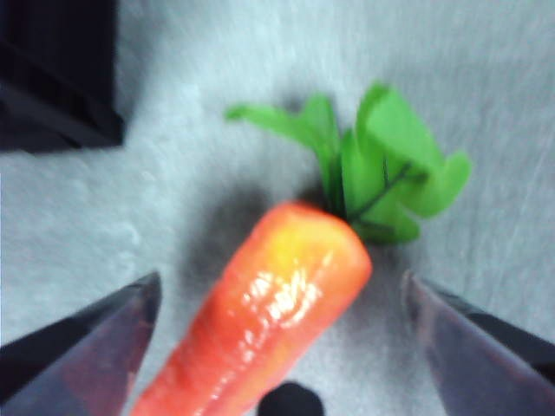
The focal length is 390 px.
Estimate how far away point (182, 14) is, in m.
0.182
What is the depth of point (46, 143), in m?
0.169
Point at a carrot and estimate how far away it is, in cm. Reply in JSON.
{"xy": [261, 317], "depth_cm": 11.6}
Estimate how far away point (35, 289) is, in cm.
16.8
